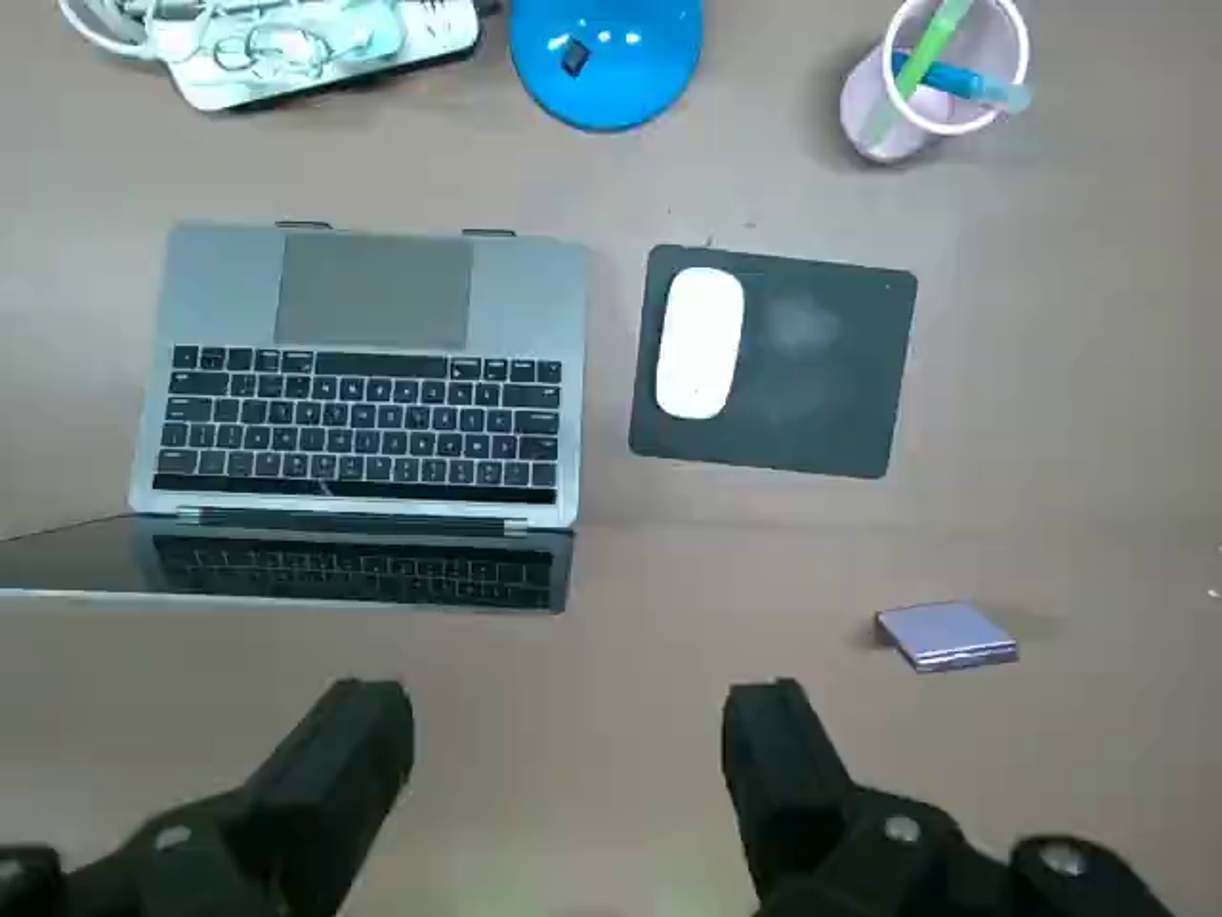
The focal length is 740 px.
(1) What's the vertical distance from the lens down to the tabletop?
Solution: It's 58.0cm up.
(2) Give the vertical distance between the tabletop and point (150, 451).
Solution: Its height is 7.5cm.
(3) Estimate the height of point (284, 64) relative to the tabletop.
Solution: Its height is 9.4cm.
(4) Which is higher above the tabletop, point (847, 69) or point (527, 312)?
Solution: Point (527, 312) is higher.
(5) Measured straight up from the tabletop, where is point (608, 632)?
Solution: Its height is 0.0cm.
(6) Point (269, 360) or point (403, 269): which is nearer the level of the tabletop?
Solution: Point (403, 269) is lower.
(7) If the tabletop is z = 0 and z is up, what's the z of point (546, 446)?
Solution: It's 7.4cm up.
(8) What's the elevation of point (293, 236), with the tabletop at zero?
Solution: It's 2.5cm up.
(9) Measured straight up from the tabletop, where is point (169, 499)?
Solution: It's 8.7cm up.
